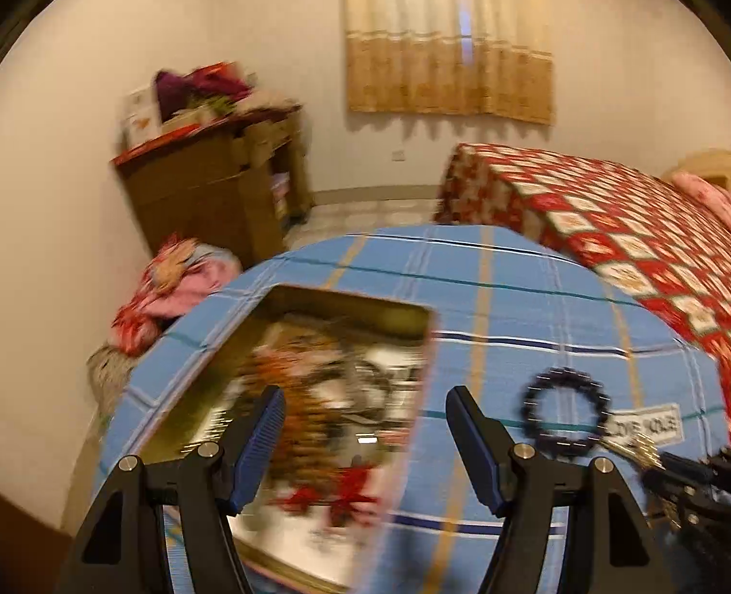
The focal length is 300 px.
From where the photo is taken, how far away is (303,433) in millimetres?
149

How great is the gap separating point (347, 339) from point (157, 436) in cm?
17.2

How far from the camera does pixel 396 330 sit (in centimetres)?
24.4

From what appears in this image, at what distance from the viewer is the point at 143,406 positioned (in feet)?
0.639

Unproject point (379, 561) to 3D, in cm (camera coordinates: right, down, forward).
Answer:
(0.8, 14.7, 11.7)

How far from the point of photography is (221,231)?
1081 mm

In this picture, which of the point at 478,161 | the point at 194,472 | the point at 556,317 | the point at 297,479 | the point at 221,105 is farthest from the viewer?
the point at 221,105

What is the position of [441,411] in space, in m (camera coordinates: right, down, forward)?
(0.055, 0.082, 0.197)

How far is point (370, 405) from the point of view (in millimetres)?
201

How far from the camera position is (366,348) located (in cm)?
24.4

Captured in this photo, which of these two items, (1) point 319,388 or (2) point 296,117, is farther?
(2) point 296,117

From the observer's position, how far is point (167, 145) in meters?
0.828

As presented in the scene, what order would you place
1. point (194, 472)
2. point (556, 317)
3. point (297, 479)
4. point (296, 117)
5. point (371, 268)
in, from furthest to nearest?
point (296, 117) → point (371, 268) → point (556, 317) → point (297, 479) → point (194, 472)

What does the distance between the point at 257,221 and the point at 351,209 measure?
41.24 inches

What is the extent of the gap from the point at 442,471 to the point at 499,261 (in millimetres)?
250

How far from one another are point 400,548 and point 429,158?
2249 mm

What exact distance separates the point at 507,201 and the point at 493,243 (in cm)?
44.8

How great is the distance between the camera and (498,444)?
0.241 ft

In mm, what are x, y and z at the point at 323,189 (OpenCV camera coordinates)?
(-322, -829, 2178)

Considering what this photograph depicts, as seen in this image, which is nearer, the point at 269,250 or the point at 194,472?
the point at 194,472

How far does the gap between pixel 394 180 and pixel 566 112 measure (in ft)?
5.023

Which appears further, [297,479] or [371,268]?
[371,268]

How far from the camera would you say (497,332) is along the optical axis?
245 millimetres
